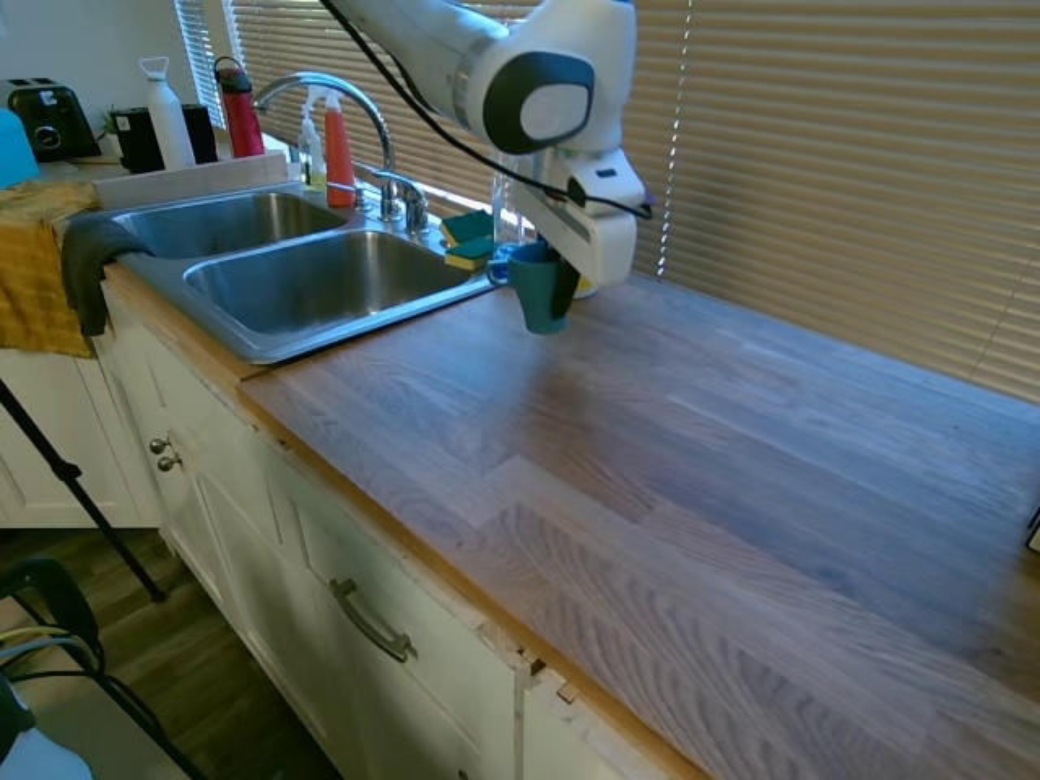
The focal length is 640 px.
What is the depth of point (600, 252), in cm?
61.7
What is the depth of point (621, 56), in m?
0.555
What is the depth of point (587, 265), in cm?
65.3
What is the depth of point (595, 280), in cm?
64.5
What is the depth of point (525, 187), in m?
0.735
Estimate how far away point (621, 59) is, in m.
0.557
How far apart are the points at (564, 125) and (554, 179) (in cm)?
8.1
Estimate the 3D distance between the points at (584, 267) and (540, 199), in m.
0.108
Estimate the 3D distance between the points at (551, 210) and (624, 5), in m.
0.209
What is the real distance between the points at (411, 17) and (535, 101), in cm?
13.7
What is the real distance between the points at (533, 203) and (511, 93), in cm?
22.0
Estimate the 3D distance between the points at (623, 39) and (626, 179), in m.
0.118
